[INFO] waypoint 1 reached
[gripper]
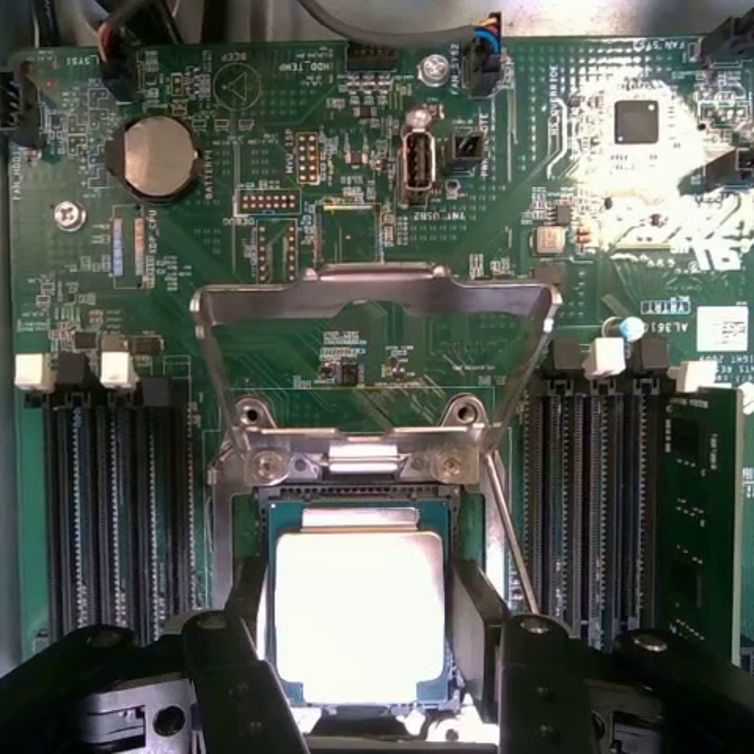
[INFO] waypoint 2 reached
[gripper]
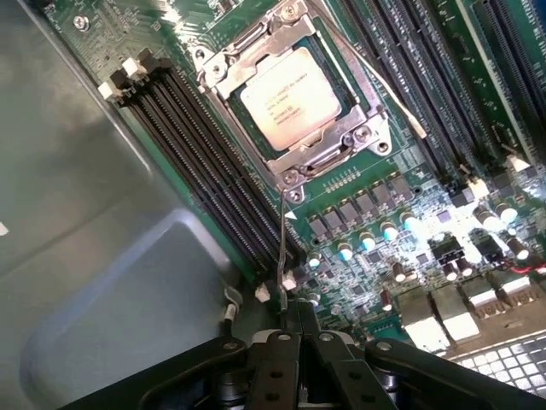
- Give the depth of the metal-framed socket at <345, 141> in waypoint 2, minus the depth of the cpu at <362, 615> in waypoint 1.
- 26 mm
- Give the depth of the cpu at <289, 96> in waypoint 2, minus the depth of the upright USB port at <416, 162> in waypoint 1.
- 27 mm
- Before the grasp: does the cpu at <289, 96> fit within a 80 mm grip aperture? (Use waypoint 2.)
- Yep
